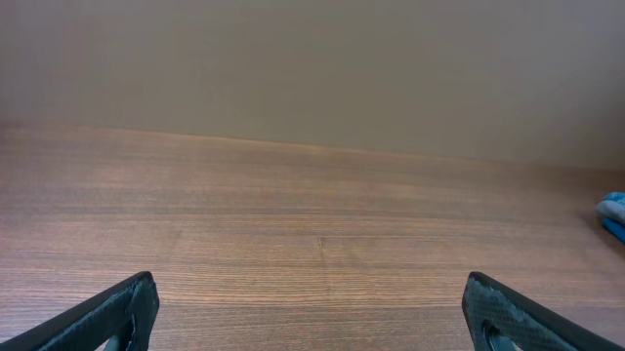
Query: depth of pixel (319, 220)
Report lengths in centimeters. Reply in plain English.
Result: From the lens, pixel (319, 220) is about 41.7 cm away.
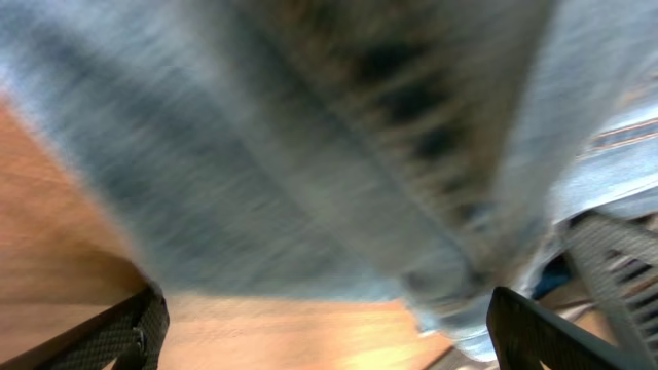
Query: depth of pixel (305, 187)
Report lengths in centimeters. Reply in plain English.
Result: From the lens, pixel (305, 187) is about 9.5 cm away.
